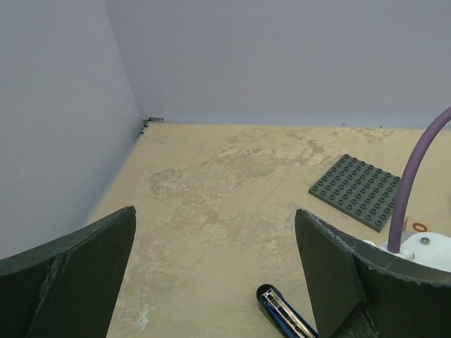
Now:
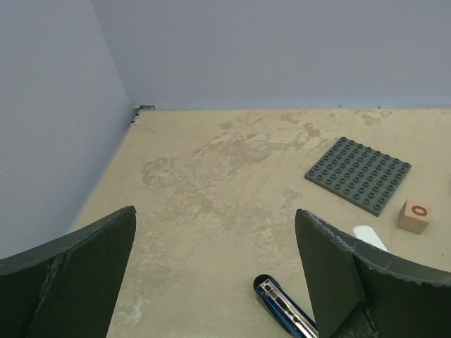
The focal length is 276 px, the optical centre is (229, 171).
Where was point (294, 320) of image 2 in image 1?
[296, 329]
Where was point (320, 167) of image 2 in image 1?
[323, 183]
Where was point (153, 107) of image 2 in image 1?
[162, 119]
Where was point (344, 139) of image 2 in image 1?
[347, 156]
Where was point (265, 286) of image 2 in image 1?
[268, 296]
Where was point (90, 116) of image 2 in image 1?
[102, 126]
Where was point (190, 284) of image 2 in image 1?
[196, 293]
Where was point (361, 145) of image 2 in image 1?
[363, 162]
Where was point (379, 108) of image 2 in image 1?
[381, 127]
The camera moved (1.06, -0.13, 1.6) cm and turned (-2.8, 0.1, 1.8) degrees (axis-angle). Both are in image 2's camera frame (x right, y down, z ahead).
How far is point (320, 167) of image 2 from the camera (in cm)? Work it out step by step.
Match in image 1: (323, 183)
Lens distortion: small
Without the rotation = (323, 183) rotated by (2.8, -0.1, -1.8) degrees = (323, 167)
Shift in x = 323 - 320 = 3 px, too small to triangulate
Depth by eye ≈ 47.0 cm
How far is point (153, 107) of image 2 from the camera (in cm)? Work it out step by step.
Match in image 1: (162, 119)
Lens distortion: small
Without the rotation = (162, 119) rotated by (2.8, -0.1, -1.8) degrees = (159, 107)
Shift in x = 159 - 153 = 6 px, too small to triangulate
Depth by eye ≈ 69.8 cm
